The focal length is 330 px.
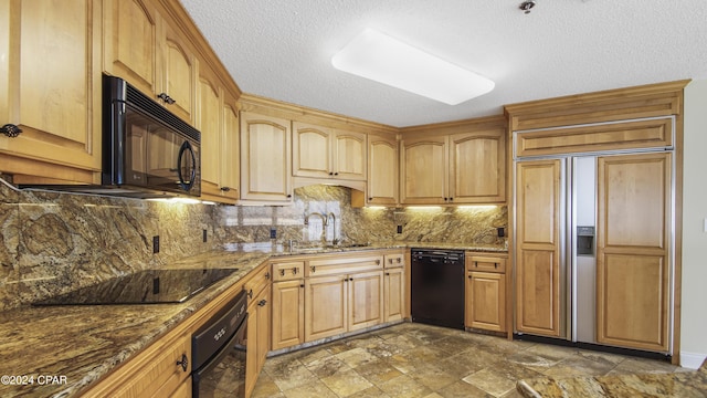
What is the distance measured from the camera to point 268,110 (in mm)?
3105

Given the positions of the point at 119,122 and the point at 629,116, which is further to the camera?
the point at 629,116

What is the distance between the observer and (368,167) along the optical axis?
3785 mm

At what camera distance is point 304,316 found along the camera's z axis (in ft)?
9.77

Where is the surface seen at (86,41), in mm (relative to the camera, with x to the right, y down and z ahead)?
(-882, -520, 1104)

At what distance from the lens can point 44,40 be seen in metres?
0.94

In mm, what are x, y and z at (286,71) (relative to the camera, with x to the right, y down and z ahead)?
(-487, -931, 2438)

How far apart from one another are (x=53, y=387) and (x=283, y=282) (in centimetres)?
225

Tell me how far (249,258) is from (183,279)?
783 mm

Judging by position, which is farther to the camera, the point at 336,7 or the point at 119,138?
the point at 336,7

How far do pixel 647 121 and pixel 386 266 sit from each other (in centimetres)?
263

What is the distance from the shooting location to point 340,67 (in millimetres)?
2256

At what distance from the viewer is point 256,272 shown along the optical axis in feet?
7.60

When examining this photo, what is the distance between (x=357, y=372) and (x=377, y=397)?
371 millimetres

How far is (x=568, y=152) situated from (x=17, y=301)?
3.72 metres

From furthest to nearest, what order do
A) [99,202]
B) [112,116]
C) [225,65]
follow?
1. [225,65]
2. [99,202]
3. [112,116]

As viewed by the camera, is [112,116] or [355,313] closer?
[112,116]

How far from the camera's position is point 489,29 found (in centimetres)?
188

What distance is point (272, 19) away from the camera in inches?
70.2

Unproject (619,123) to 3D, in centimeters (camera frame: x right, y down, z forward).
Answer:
(228, -65, 287)

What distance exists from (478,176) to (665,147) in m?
1.50

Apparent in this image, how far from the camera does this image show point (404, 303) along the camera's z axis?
3686 mm

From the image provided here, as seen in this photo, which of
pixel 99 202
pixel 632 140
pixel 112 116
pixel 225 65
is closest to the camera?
pixel 112 116
